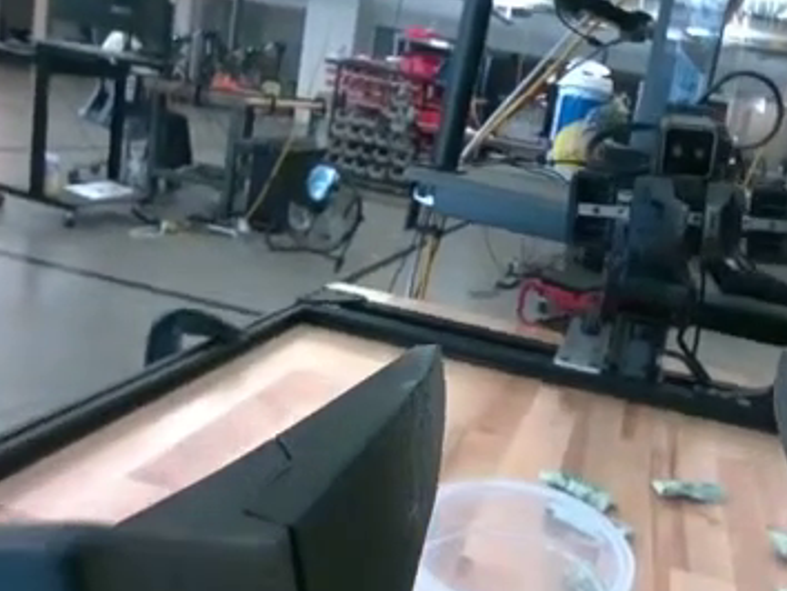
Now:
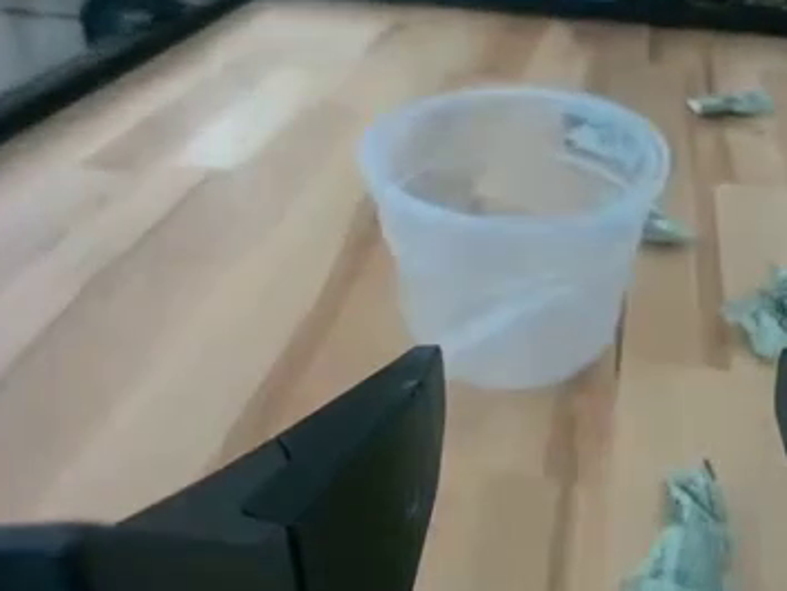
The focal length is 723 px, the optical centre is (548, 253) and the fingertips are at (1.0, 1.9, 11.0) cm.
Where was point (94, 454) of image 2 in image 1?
out of view
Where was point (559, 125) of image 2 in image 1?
[549, 514]
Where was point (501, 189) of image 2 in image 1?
[487, 557]
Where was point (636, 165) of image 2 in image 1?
[610, 573]
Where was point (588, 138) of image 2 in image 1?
[571, 530]
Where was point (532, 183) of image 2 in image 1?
[517, 556]
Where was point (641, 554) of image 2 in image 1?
out of view
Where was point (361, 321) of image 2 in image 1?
out of view
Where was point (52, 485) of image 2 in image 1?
out of view
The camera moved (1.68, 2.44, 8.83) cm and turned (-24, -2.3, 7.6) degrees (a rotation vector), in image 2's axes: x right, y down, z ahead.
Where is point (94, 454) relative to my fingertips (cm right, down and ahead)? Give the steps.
Match in image 1: out of view, so can't triangulate
Estimated depth ≈ 22.9 cm
Right of the camera ≈ -14.6 cm
Down from the camera ≈ 6.5 cm
From the fingertips = (right, down, depth) − fingertips = (-14.6, 6.5, 22.9) − (1.0, 1.9, 11.0) = (-15.6, 4.6, 11.9) cm
If I closed now, would that point be between the fingertips? no
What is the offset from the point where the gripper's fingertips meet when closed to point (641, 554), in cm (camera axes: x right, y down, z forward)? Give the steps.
Match in image 1: out of view, so can't triangulate
Estimated depth ≈ 21.0 cm
Right of the camera = (x − centre x) × depth / focal length = (641 − 548) × 21.0 / 723 = 2.7 cm
Down from the camera = (y − centre y) × depth / focal length = (554 − 253) × 21.0 / 723 = 8.7 cm
From the fingertips = (right, down, depth) − fingertips = (2.7, 8.7, 21.0) − (1.0, 1.9, 11.0) = (1.7, 6.8, 10.0) cm
If I closed now, would that point be between the fingertips? no
